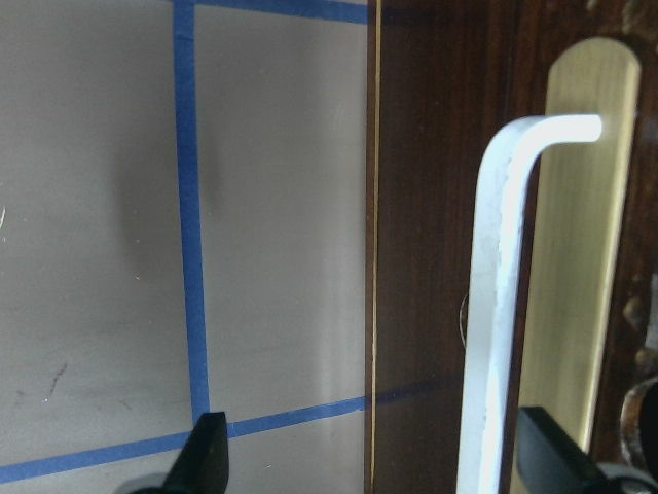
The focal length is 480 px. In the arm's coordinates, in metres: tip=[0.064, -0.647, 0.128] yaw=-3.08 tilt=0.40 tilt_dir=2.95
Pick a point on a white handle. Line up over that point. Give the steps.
White handle: at (512, 151)
Spot straight below the gripper: (269, 305)
Offset right in the image ≈ 0.030 m
Offset up in the image ≈ 0.087 m
Image right, in the arm's axes = (cos(yaw), sin(yaw)) = (cos(-3.08), sin(-3.08)) = (-0.998, -0.062)
Image up, in the arm's axes = (-sin(yaw), cos(yaw)) = (0.062, -0.998)
Move = offset right × image right + offset up × image up = 0.030 × (-0.998, -0.062) + 0.087 × (0.062, -0.998) = (-0.025, -0.089) m
New position = tip + move = (0.064, -0.647) + (-0.025, -0.089) = (0.039, -0.736) m
Length of the move = √((-0.025)² + (-0.089)²) = 0.092 m
Already lined up (within 0.02 m)? 0.092 ≥ 0.02, so no
